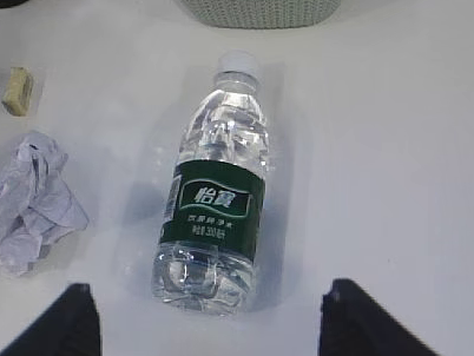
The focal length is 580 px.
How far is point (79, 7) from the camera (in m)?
0.502
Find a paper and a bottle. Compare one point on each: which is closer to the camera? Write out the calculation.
Paper: pixel (26, 208), depth ≈ 37.5 cm
Bottle: pixel (212, 213), depth ≈ 33.8 cm
Compare the depths: 33.8 < 37.5
Answer: bottle
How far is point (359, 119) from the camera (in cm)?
41.5
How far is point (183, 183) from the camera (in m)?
0.354
